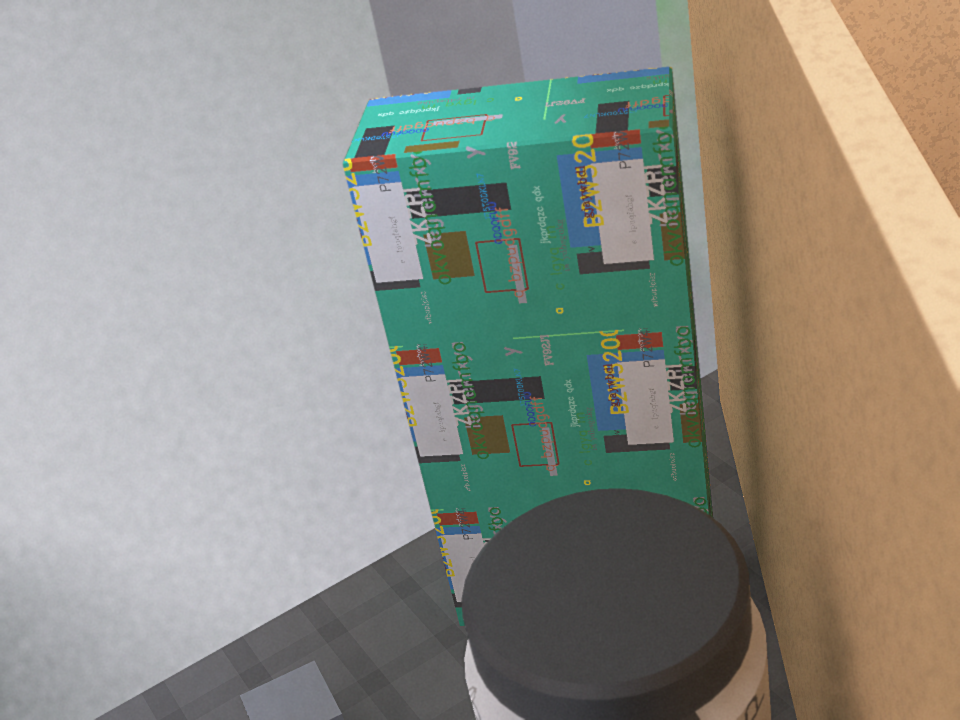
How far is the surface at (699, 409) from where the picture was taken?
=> Approximately 37.9cm
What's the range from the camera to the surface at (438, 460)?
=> Approximately 39.5cm
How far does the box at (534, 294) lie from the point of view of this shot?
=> Approximately 35.6cm
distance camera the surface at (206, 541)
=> Approximately 177.4cm
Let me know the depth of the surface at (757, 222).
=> Approximately 31.9cm
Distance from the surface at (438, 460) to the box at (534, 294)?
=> Approximately 6.7cm
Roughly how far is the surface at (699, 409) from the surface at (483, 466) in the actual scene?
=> Approximately 6.6cm
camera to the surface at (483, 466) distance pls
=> Approximately 39.5cm
